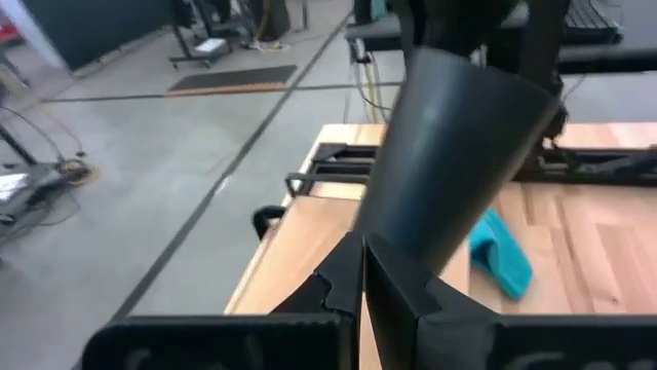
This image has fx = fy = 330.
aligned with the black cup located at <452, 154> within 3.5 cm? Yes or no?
no
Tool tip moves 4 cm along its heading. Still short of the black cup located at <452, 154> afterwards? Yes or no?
yes
